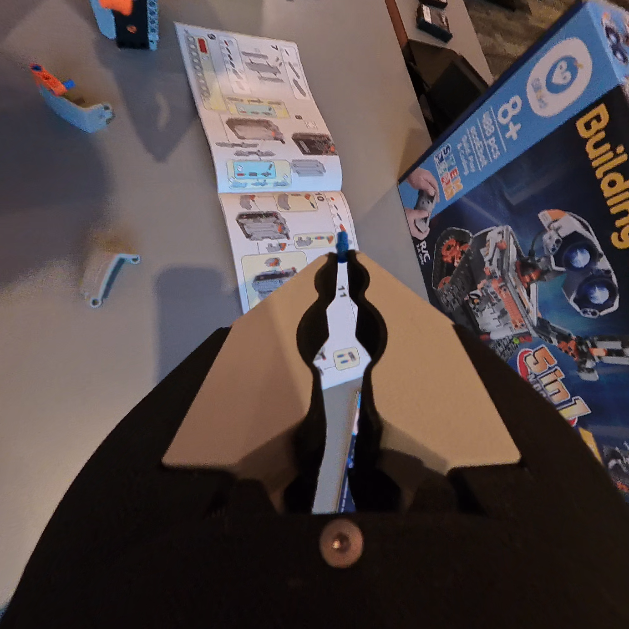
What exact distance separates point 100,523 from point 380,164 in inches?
16.23

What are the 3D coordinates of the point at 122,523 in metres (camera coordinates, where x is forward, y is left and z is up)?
(0.062, 0.029, -0.031)

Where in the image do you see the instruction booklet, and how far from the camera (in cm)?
(261, 116), 34.6 cm

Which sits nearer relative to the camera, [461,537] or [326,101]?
[461,537]

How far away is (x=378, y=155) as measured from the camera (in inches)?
15.91

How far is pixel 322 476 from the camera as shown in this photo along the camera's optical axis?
30.7 cm

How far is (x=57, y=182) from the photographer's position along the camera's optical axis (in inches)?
11.11

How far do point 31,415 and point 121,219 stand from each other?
5.69 inches

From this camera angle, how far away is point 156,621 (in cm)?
4.8

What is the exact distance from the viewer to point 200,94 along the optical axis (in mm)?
332

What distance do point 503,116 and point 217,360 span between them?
11.67 inches

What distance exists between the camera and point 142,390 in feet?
0.90

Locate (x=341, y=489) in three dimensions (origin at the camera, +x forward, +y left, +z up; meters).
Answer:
(0.310, -0.025, -0.141)

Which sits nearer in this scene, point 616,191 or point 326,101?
point 616,191

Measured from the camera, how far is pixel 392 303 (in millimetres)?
103

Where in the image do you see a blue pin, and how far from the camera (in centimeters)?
[342, 243], 15.0 centimeters

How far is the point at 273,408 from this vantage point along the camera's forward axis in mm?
77

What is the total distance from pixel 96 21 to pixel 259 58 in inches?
5.65
